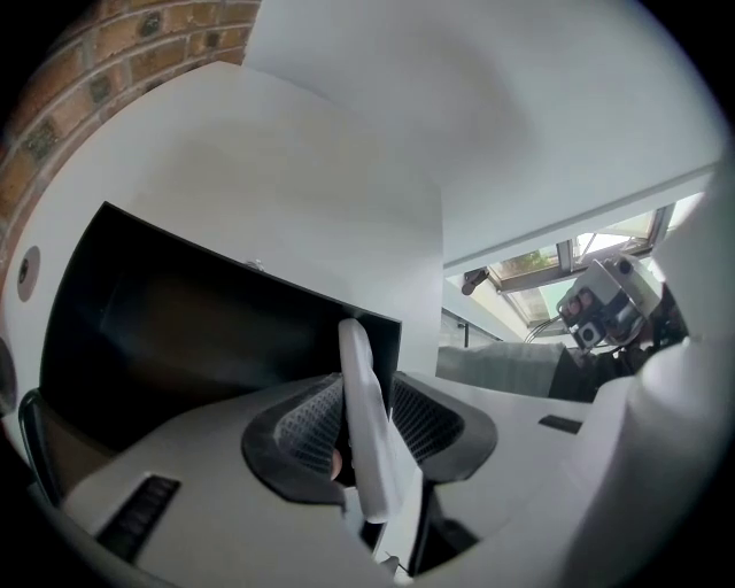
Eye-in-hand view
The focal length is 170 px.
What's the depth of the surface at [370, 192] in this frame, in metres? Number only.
0.236
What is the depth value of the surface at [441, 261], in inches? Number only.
12.0
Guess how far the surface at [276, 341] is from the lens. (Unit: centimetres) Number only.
12.8
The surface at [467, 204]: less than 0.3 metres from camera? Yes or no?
No.
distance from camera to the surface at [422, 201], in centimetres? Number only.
31.3
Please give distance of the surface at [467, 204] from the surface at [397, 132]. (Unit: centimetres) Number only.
33.4
